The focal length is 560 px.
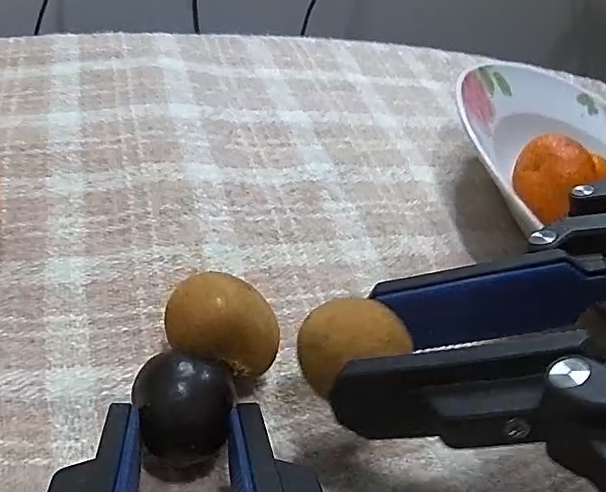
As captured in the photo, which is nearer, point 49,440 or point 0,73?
point 49,440

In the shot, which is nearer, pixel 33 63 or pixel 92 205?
pixel 92 205

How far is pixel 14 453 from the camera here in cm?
10.9

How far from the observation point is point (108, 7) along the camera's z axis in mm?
413

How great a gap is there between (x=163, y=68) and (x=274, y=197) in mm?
90

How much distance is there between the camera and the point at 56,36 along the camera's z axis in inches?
9.36

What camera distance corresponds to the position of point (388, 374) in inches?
4.07

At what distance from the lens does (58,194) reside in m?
0.17

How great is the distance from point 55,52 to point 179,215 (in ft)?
0.39

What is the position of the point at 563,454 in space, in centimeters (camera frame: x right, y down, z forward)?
(4.4, 3.3, 8.0)

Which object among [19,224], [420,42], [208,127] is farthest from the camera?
[420,42]

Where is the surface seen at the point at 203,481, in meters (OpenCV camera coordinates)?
(-0.022, 0.055, 0.120)

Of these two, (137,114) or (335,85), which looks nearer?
(137,114)

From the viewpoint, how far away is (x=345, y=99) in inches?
10.23

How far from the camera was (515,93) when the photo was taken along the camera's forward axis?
265mm

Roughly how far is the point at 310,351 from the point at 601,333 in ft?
0.42

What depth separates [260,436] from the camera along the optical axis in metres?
0.11

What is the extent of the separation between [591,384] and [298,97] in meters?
0.20

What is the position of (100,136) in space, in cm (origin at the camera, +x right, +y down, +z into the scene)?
(-7.4, -4.2, 19.5)

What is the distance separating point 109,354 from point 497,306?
0.10 meters

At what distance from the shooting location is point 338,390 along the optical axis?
10.9 cm

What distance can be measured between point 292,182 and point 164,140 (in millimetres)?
50

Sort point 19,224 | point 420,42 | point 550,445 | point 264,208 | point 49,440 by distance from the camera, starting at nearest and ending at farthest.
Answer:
point 550,445 → point 49,440 → point 19,224 → point 264,208 → point 420,42
